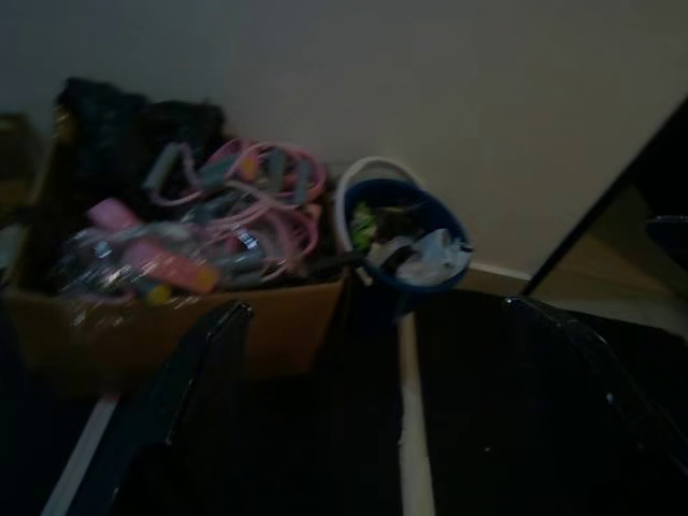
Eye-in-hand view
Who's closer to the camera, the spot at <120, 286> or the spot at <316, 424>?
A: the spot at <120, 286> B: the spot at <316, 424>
A: the spot at <120, 286>
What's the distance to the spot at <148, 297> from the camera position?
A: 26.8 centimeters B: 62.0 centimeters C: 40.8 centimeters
B: 62.0 centimeters
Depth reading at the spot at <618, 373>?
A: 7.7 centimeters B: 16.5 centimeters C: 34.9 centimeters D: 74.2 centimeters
A: 7.7 centimeters
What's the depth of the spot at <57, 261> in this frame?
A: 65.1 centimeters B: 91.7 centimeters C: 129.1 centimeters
A: 65.1 centimeters
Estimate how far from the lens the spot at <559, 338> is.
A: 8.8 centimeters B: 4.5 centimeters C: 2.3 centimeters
A: 8.8 centimeters
